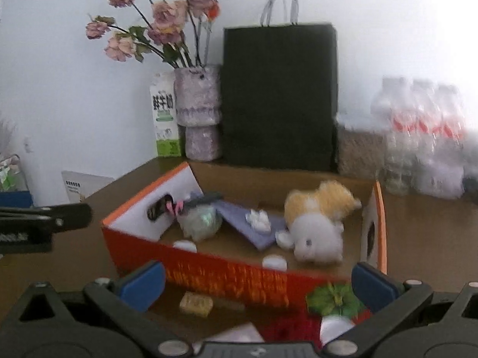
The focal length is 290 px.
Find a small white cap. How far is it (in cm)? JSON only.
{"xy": [274, 259], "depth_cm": 35.7}
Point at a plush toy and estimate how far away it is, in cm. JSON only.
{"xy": [313, 216], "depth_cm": 37.1}
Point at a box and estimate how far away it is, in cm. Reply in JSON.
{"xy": [225, 268], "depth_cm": 27.3}
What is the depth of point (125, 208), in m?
0.364
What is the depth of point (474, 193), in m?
0.517
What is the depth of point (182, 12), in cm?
50.0
